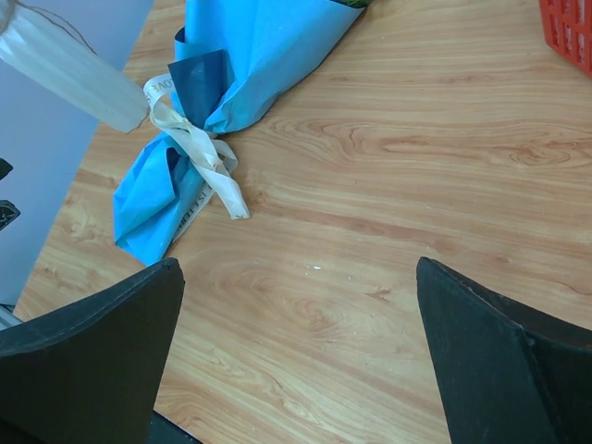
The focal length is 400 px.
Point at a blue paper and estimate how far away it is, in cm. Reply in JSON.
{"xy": [158, 190], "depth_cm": 49.1}
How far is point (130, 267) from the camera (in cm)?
55.4
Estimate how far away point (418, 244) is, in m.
0.378
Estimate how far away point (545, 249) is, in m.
0.327
